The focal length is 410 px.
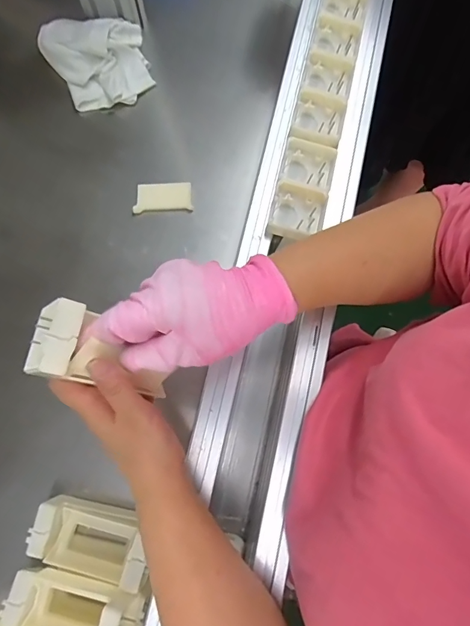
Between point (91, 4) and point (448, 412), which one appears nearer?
point (448, 412)

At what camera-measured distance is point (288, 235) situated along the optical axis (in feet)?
1.318

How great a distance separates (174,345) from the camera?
0.874ft

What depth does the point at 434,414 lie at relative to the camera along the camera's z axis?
23.2cm

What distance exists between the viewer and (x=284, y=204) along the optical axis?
412 mm

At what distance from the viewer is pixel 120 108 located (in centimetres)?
60.6

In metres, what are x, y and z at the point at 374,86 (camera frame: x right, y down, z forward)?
(0.157, -0.255, 0.458)

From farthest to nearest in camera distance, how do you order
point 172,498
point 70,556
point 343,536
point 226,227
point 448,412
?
point 226,227 → point 70,556 → point 172,498 → point 343,536 → point 448,412

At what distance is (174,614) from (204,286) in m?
0.211

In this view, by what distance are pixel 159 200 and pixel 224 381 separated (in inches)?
11.54

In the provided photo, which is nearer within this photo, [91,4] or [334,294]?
[334,294]

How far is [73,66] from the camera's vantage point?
58.4 centimetres

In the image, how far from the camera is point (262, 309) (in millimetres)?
280

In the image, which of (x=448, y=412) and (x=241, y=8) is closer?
(x=448, y=412)

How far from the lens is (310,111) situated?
0.440 m

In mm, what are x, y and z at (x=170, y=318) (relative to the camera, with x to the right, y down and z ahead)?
(-41, 4, 258)

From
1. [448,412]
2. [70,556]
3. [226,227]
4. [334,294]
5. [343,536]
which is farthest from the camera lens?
[226,227]

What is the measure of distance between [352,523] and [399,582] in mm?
46

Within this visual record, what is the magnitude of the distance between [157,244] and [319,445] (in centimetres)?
34.2

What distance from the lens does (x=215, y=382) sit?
37.8 cm

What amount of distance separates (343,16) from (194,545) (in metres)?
0.553

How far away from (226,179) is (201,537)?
0.448 m

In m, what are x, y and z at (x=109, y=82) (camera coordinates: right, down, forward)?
(-0.181, -0.331, 0.583)
